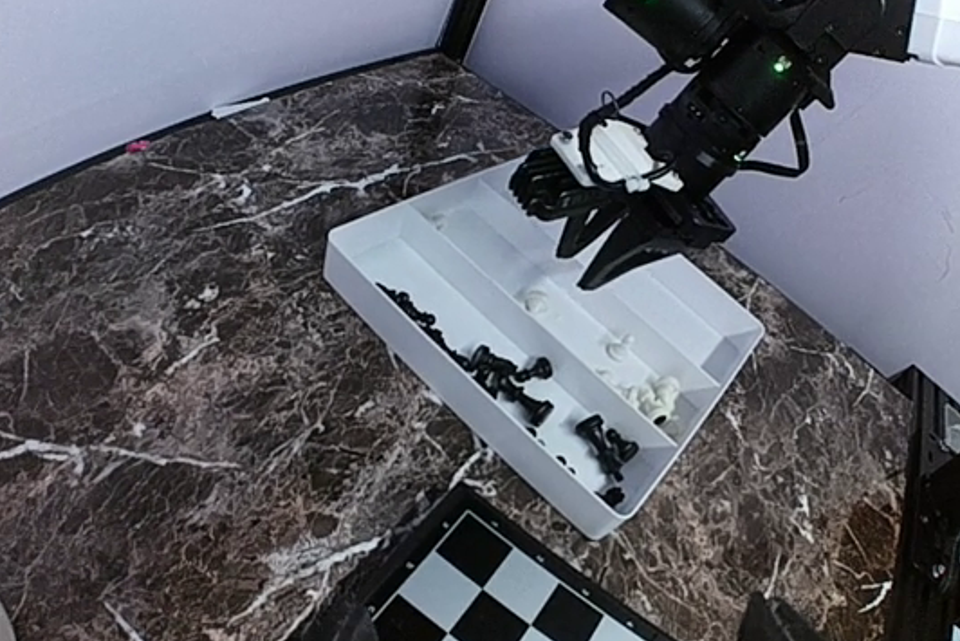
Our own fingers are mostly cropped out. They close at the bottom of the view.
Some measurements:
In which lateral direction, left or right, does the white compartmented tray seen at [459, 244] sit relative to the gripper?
I'd say left.
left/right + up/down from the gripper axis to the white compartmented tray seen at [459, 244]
Shift 73 mm left and 63 mm down.
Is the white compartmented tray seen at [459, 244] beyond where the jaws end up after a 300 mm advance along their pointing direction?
yes
